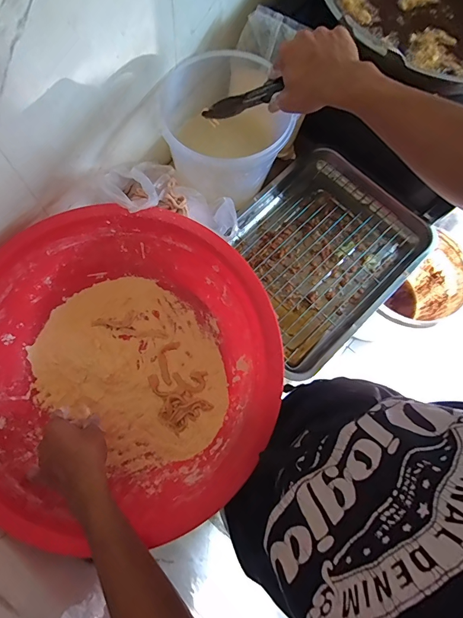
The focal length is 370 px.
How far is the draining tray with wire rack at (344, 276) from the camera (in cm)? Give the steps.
Edges: (429, 224), (285, 375)
Real size ≈ 37.9 cm
Size in pixels = √((429 − 285)² + (375 − 224)²) = 209 px
Distance from the camera = focal length × real size ÷ size in pixels = 370 × 37.9 ÷ 209 = 67.1 cm
